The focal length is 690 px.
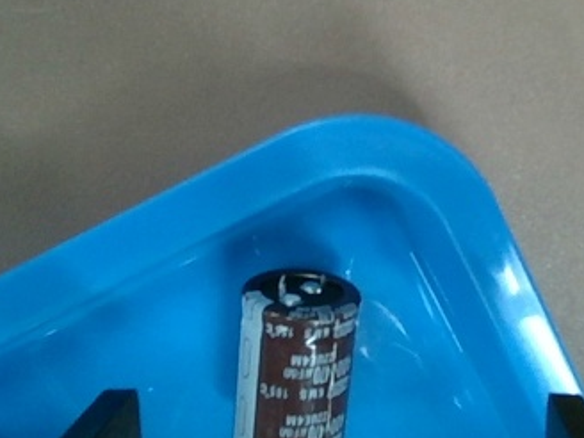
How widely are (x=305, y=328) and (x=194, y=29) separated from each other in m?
0.08

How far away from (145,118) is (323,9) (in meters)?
0.05

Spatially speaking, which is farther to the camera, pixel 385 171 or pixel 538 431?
pixel 538 431

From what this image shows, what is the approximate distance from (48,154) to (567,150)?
13.8 cm

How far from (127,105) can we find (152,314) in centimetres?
5.7

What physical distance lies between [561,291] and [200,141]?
11.1 cm

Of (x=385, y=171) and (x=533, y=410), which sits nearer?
(x=385, y=171)

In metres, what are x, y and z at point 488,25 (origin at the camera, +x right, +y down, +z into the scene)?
(0.051, -0.051, 0.173)

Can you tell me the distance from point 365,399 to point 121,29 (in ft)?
0.40

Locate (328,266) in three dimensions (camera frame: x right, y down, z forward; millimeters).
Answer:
(11, 13, 192)

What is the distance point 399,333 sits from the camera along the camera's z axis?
199 millimetres

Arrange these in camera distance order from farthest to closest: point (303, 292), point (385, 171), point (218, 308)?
point (218, 308), point (303, 292), point (385, 171)

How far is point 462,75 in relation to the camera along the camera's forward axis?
6.97 inches

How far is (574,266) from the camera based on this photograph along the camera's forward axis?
0.635ft

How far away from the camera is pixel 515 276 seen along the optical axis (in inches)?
6.32

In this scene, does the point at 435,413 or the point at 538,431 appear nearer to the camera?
the point at 538,431

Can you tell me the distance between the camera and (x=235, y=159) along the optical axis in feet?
0.50

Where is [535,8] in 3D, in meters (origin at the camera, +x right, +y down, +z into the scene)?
(0.064, -0.055, 0.171)

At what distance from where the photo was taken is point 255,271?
193mm

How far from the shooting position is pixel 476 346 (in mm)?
194

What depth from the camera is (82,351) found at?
0.20 metres

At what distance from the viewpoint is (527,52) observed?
175mm

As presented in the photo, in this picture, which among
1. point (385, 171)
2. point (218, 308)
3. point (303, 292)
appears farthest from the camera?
point (218, 308)
